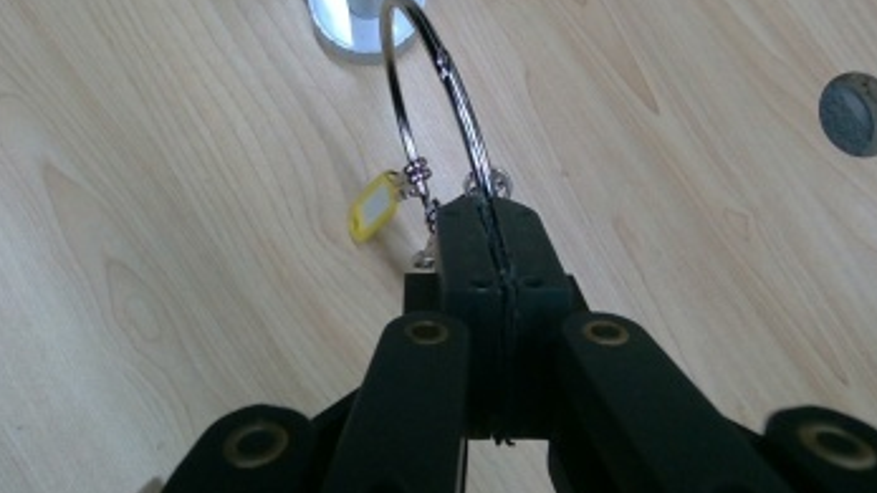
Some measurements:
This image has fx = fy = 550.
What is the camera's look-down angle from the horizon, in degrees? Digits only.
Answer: 83
